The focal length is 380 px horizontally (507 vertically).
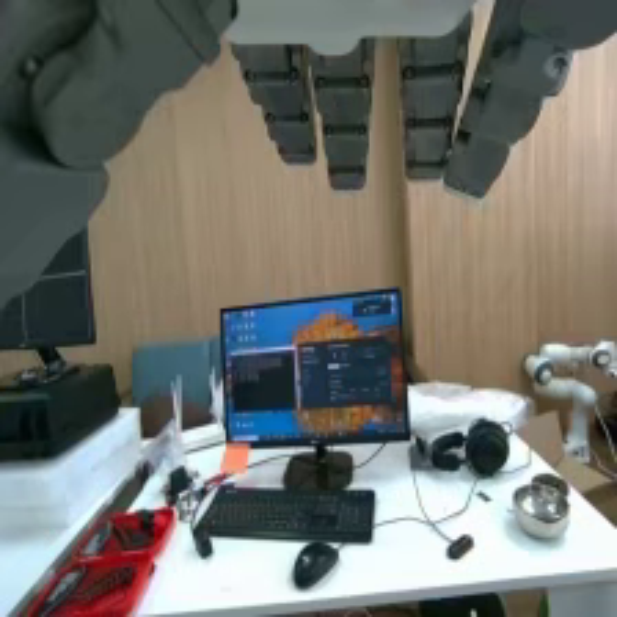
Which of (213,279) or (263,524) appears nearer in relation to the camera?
(263,524)

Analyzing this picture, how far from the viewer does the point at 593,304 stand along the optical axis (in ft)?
8.751

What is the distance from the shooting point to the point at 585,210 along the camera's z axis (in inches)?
102.91

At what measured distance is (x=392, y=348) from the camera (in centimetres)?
107.1

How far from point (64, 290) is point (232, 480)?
66.4cm

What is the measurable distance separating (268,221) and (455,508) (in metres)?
2.164

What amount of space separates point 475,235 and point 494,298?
35.5cm

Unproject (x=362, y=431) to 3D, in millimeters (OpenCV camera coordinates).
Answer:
(142, 267, 1081)

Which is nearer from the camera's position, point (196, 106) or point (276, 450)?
point (276, 450)

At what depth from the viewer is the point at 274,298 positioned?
2835 mm

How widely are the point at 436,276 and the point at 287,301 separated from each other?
5.602 feet

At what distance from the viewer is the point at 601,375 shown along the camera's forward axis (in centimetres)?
271.5

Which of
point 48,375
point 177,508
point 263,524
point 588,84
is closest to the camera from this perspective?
point 263,524

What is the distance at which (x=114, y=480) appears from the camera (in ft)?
4.028

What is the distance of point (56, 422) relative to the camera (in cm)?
105.3

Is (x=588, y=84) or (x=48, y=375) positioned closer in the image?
(x=48, y=375)

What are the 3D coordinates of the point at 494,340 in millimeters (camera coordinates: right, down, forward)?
(1255, 172, 2594)

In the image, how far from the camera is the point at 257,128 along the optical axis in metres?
2.744

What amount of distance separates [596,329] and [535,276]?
0.588 metres

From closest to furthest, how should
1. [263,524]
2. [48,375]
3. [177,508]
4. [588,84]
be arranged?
[263,524]
[177,508]
[48,375]
[588,84]

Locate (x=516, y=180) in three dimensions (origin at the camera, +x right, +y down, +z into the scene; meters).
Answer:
(1.371, -0.643, 2.522)

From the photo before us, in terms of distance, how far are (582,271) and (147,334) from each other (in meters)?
3.198

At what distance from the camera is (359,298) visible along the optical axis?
43.08 inches
